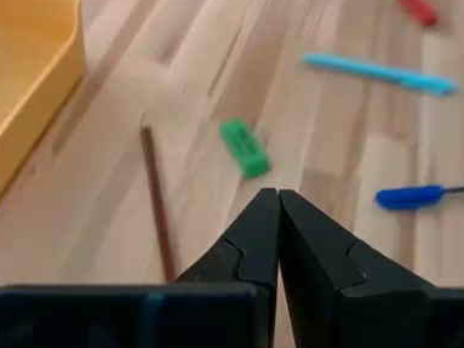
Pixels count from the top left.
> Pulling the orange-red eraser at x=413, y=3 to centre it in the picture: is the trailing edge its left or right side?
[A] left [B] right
B
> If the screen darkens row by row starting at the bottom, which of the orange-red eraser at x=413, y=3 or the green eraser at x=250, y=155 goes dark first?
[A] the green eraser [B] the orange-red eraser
A
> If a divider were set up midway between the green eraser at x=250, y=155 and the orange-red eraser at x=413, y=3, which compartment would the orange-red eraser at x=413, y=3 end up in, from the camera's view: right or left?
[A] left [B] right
B
